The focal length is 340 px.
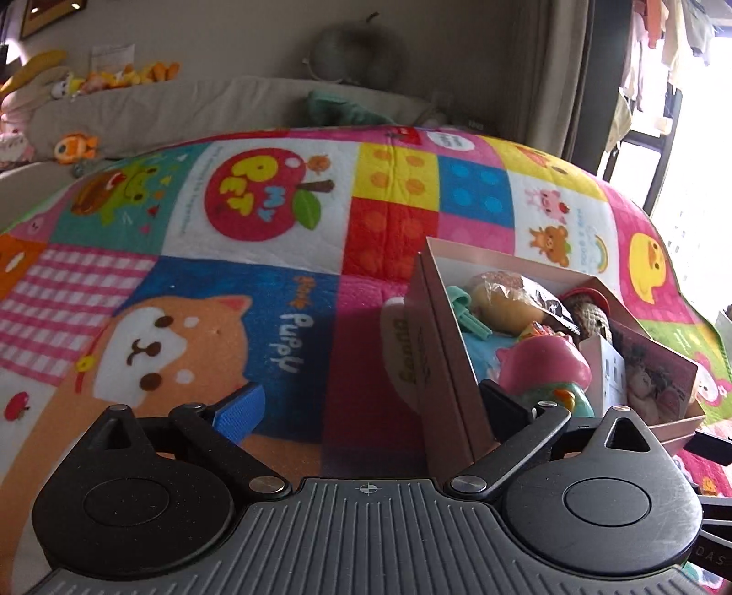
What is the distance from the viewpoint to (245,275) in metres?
0.307

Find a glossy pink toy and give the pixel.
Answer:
(544,366)

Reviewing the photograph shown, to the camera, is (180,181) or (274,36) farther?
(274,36)

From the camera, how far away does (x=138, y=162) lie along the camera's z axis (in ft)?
1.205

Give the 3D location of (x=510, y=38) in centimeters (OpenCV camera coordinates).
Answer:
(44.6, -82.4, 76.1)

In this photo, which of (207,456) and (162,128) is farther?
(162,128)

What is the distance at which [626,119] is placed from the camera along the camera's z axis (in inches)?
40.75

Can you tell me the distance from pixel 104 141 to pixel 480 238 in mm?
1362

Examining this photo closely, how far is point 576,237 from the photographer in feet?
1.316

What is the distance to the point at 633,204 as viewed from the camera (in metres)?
0.462

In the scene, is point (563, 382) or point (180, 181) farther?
point (180, 181)

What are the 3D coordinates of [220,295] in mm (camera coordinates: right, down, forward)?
(-125, -6, 274)

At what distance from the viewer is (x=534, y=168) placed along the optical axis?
1.433 feet

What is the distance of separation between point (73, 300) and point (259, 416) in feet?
0.909

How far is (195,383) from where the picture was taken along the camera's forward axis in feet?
0.639

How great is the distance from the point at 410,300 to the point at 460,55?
116.1 centimetres

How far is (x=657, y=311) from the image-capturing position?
0.398m

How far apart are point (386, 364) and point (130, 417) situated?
0.618 feet
